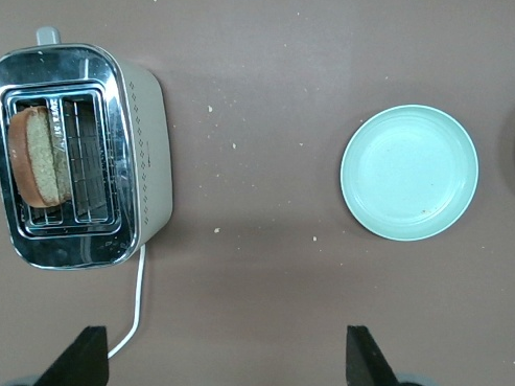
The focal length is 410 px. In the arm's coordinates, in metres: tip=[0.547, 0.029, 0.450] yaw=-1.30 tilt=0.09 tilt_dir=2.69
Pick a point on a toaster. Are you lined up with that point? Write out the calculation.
Toaster: at (102, 100)
Going straight down, the gripper lands at: (264, 176)
Error right in the picture ≈ -0.164 m
Error up in the picture ≈ 0.108 m
Picture right, in the arm's axes = (cos(yaw), sin(yaw)) = (cos(-1.30), sin(-1.30)) = (0.267, -0.964)
Picture up, in the arm's axes = (-sin(yaw), cos(yaw)) = (0.964, 0.267)
Move = error right × picture right + error up × picture up = -0.164 × (0.267, -0.964) + 0.108 × (0.964, 0.267) = (0.060, 0.187) m
Target = tip + move = (0.547, 0.029) + (0.060, 0.187) = (0.607, 0.216) m
Distance to move = √(0.060² + 0.187²) = 0.196 m
Lined up (within 0.02 m)? 0.196 ≥ 0.02, so no
